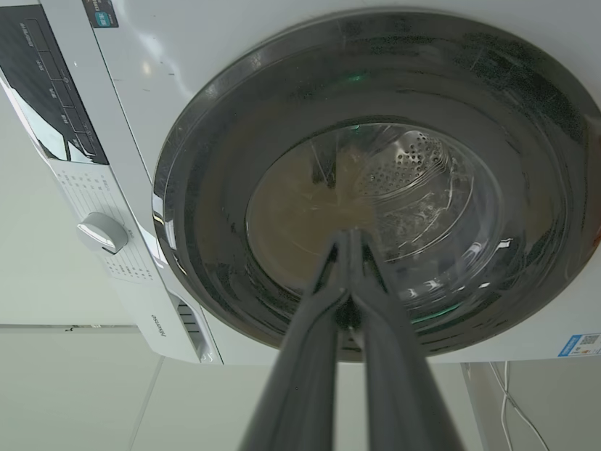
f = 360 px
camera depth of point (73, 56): 34.6 centimetres
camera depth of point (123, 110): 36.8 centimetres
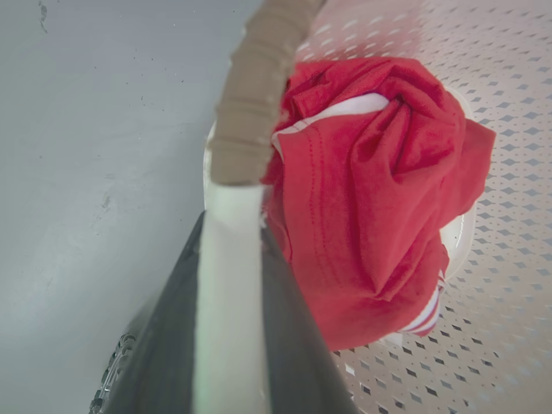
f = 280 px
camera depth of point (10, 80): 34.4 centimetres
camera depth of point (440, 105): 14.7 centimetres
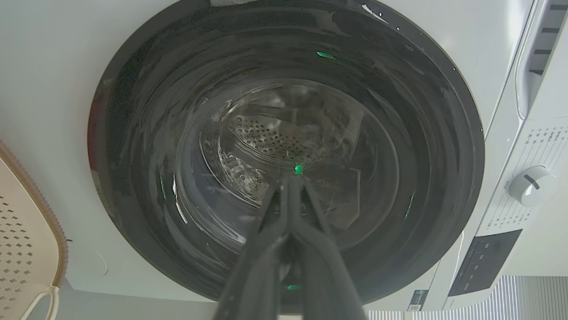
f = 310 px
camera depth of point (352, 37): 30.3 centimetres
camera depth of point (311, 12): 29.6 centimetres
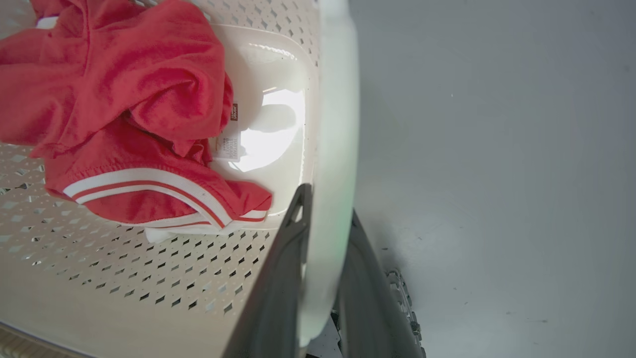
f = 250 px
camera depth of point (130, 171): 18.4 centimetres
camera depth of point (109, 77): 17.4 centimetres
